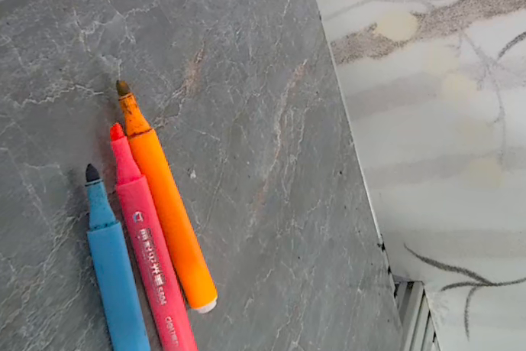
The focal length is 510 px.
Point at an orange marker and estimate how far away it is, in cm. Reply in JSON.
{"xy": [182, 244], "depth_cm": 26.0}
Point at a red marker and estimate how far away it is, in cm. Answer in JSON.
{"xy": [142, 221], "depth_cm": 24.0}
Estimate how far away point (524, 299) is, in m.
0.62
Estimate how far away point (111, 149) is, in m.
0.24
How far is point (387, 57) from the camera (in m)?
0.60
